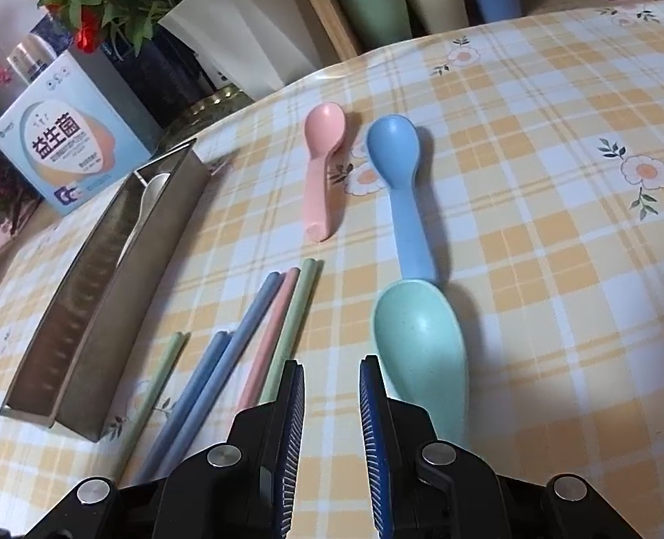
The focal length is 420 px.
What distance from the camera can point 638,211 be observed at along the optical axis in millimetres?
168

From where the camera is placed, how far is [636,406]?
119 mm

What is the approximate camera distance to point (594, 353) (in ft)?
0.461

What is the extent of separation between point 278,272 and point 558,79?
0.830 ft

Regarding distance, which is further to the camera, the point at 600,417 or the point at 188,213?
the point at 188,213

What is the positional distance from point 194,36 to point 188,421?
0.391m

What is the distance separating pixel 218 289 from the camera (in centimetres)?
27.2

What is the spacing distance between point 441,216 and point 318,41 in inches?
12.33

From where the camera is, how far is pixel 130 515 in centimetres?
6.4

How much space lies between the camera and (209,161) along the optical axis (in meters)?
0.422

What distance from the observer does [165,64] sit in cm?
61.8

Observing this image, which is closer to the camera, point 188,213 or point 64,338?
point 64,338

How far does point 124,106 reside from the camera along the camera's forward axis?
56.9 centimetres

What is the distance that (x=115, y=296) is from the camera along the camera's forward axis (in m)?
0.263

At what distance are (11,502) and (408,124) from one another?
41.2cm

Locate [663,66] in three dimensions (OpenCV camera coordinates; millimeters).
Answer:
(261, -160, 228)

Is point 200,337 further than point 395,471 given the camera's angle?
Yes

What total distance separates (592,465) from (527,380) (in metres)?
0.044

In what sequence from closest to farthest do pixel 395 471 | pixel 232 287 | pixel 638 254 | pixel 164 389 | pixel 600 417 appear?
pixel 395 471
pixel 600 417
pixel 638 254
pixel 164 389
pixel 232 287

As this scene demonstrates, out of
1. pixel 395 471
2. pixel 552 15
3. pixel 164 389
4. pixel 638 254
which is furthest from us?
pixel 552 15

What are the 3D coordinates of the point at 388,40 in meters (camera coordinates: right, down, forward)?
(0.062, -0.249, 0.414)

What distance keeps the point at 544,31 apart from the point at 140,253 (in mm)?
412

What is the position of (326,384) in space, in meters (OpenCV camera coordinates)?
(-0.002, 0.053, 0.189)
